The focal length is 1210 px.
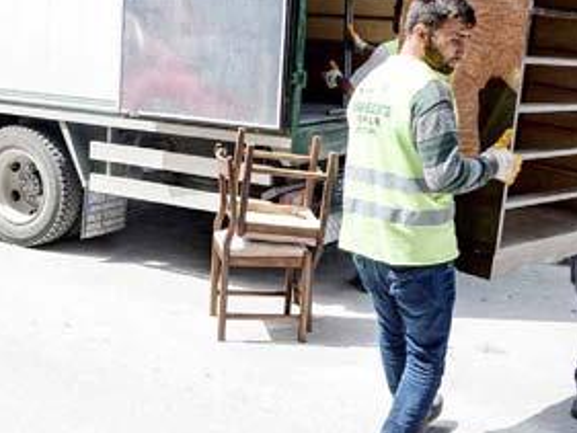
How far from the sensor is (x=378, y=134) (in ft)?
13.7

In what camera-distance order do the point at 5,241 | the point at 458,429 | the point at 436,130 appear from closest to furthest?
the point at 436,130, the point at 458,429, the point at 5,241

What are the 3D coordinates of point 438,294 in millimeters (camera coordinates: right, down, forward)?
(522, 272, 4261)

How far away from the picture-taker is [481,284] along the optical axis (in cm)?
780

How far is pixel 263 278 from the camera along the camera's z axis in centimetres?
770

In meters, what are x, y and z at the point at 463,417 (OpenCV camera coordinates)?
(0.74, 0.86, 5.24)

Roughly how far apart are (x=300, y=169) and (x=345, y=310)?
917mm

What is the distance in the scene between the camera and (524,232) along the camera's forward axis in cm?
495

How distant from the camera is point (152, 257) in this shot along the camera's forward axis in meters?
8.02

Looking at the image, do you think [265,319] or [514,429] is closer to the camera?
[514,429]

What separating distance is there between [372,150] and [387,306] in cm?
59

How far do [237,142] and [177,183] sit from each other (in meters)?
1.16

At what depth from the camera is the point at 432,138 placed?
4.01 m

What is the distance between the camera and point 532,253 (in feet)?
15.5

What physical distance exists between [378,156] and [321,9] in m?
5.21

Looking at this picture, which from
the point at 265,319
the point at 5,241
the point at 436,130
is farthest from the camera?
the point at 5,241

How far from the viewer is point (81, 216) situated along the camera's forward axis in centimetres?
787

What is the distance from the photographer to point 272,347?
611 cm

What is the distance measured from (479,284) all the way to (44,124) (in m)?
3.03

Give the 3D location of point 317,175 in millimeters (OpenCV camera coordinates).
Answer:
(153, -221, 6478)

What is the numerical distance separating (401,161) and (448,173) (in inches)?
7.8

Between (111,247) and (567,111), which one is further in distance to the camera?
(111,247)
